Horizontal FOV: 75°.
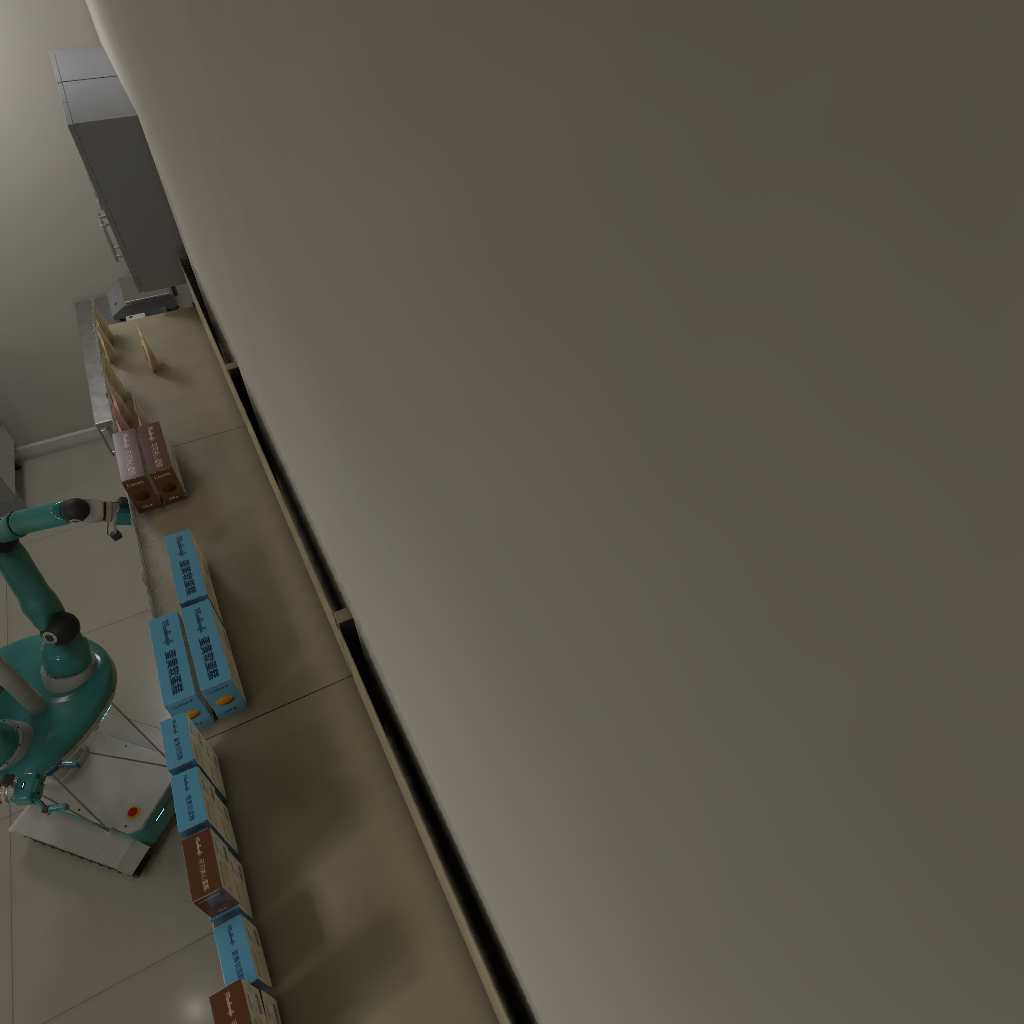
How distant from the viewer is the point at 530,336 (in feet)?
0.74

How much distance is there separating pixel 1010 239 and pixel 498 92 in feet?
0.49

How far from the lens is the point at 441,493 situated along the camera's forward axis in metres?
0.40

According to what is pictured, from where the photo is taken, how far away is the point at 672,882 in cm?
28.1

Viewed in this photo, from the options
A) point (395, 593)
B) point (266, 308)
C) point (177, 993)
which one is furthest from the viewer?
point (177, 993)

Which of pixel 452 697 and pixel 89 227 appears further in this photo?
pixel 89 227

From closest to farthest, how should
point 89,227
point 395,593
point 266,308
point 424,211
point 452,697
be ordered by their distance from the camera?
point 424,211 → point 452,697 → point 395,593 → point 266,308 → point 89,227

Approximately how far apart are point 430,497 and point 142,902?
279.7 centimetres

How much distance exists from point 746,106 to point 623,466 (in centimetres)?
10.0

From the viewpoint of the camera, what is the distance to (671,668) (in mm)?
216

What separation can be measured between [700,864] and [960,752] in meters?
0.15

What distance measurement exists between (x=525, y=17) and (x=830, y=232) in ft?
0.35

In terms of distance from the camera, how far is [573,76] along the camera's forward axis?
0.16 meters

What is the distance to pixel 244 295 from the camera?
3.544 feet

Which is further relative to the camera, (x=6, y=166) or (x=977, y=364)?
(x=6, y=166)

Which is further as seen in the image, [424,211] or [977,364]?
[424,211]

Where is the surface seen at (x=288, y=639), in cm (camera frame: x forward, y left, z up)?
(158.6, 53.7, -30.6)

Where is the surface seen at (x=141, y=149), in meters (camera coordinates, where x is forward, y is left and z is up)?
(2.328, 1.307, 1.279)

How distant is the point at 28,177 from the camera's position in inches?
129.59

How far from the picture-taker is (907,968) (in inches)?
6.35

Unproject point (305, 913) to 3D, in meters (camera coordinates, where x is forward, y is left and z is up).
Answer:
(1.182, 0.370, -0.719)

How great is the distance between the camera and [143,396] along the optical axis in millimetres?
2272

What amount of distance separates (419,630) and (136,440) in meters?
1.63
